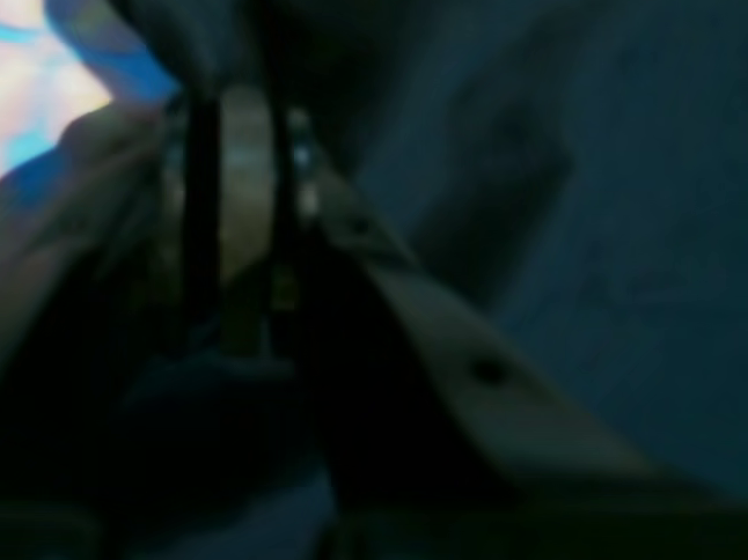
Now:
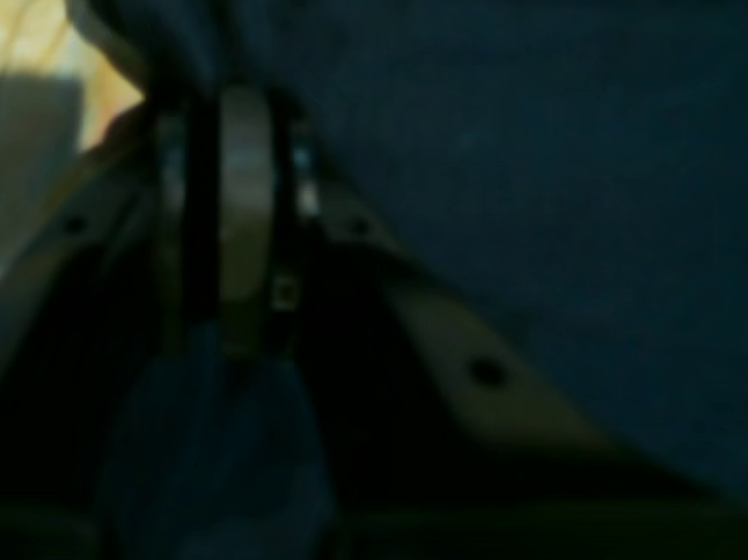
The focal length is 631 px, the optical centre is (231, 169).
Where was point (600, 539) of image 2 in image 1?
on the gripper
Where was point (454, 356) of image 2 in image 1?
on the gripper
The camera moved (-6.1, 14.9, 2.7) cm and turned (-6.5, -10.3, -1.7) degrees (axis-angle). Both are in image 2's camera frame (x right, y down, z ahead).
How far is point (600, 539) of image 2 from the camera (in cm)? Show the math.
Same point in image 1: it moves with the camera, so can't triangulate
Depth by eye ≈ 4.1 cm
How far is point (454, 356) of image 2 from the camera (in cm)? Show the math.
Same point in image 1: it moves with the camera, so can't triangulate
Depth by eye ≈ 6.6 cm
